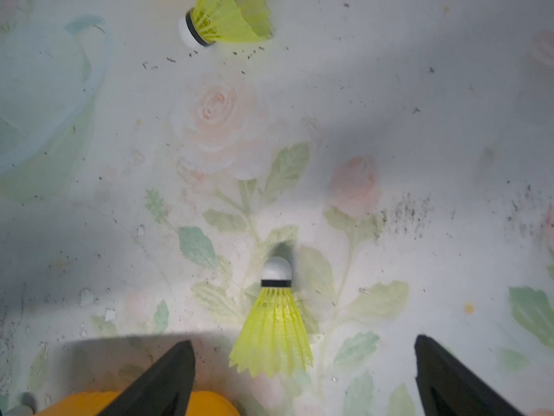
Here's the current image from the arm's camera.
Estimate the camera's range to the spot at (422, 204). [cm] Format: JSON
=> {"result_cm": 18.4}
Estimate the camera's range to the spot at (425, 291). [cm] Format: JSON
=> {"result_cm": 18.1}
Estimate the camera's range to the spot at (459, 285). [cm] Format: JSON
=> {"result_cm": 17.4}
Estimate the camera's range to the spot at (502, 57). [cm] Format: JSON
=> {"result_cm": 17.2}
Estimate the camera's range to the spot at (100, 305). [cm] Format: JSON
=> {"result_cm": 27.2}
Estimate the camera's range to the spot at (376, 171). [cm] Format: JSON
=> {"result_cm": 19.5}
